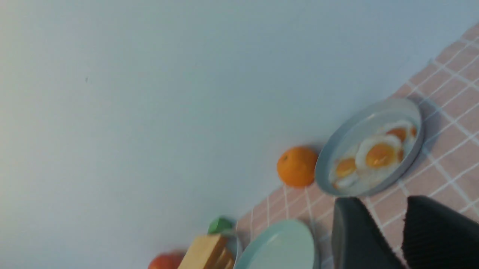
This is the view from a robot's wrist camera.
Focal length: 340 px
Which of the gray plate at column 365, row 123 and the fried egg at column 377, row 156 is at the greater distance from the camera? the gray plate
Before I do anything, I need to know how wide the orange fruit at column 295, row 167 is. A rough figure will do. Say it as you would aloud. sixty-five millimetres
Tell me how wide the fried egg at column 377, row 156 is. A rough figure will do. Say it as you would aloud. seventy-seven millimetres
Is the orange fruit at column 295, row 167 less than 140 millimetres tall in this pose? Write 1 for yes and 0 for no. 1
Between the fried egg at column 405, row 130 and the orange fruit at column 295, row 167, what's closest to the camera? the fried egg
